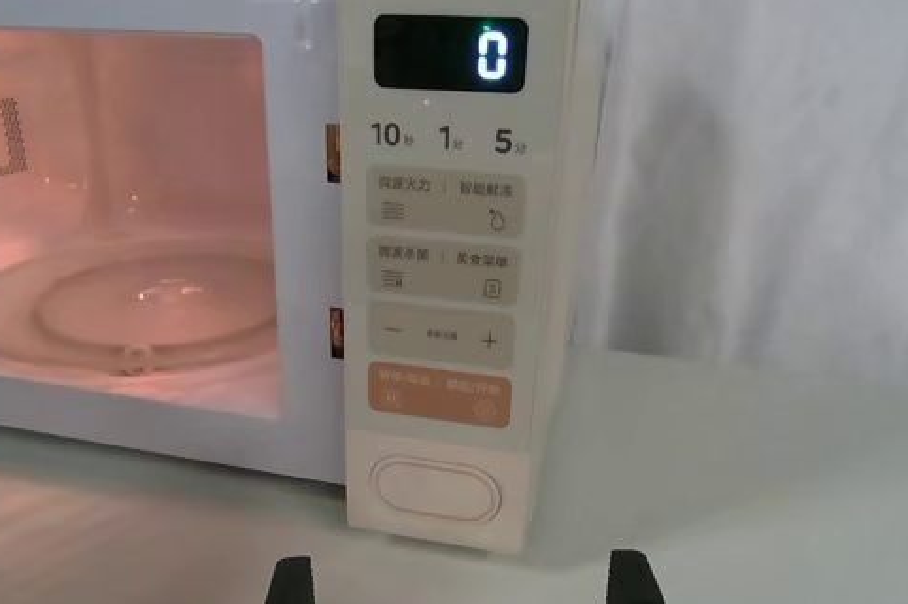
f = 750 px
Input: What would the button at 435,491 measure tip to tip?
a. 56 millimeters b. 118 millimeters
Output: a
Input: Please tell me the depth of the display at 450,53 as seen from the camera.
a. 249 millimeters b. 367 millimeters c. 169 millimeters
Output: a
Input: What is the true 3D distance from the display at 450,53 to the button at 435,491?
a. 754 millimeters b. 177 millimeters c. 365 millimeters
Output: b
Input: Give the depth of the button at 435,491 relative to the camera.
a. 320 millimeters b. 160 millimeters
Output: a
